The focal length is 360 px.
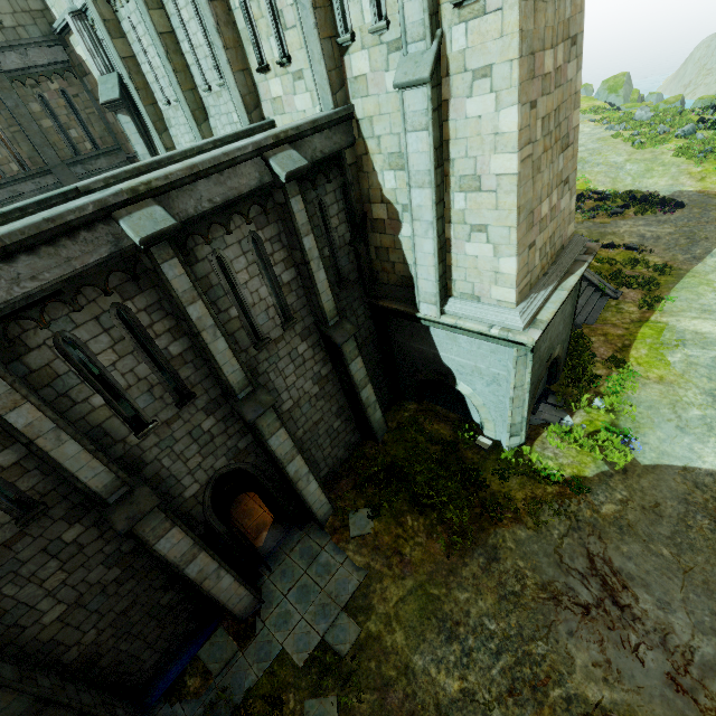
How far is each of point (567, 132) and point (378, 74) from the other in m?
4.81

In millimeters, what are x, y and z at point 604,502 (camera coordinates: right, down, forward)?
(7025, 4126, 10195)

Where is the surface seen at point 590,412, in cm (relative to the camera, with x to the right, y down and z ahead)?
(814, 190, 1255)

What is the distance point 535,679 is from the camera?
7.93 metres

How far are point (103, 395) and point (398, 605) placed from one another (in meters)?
8.89

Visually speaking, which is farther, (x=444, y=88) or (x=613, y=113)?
(x=613, y=113)

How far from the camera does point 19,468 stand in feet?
20.4

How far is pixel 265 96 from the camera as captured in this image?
10555mm

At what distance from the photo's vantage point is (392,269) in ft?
35.9

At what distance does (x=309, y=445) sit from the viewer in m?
11.4

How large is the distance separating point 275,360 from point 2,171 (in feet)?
54.2

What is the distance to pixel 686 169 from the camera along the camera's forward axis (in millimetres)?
25375

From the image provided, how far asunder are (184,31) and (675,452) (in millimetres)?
19890

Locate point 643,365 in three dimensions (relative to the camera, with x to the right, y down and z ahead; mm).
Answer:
(10586, 269, 13258)

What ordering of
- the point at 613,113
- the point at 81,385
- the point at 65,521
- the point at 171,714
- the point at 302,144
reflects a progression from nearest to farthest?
1. the point at 81,385
2. the point at 65,521
3. the point at 302,144
4. the point at 171,714
5. the point at 613,113

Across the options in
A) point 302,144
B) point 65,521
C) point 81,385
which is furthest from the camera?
point 302,144

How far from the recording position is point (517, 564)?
9.52 metres

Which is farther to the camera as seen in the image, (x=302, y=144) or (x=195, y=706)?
(x=195, y=706)

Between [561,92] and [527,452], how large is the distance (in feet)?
31.7

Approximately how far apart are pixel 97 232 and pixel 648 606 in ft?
45.7

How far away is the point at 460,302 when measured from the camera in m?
9.76

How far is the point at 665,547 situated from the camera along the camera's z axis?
30.3ft

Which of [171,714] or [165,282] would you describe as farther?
[171,714]
